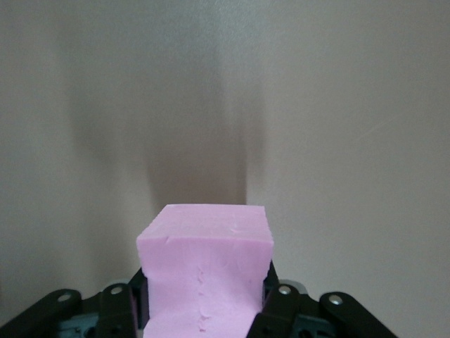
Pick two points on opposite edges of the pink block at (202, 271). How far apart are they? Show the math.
True span ≈ 5.8 cm
Edge pixels: (143, 271), (267, 271)
Span in pixels = 267 - 143 = 124 px
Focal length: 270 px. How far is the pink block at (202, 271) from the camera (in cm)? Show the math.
Distance = focal length * true span / span in pixels = 270 * 5.8 / 124 = 12.6 cm
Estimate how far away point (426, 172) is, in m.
0.23
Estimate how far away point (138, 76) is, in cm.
20.1
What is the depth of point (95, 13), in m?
0.19
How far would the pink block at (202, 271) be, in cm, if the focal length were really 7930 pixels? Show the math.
Distance = focal length * true span / span in pixels = 7930 * 5.8 / 124 = 370.9 cm
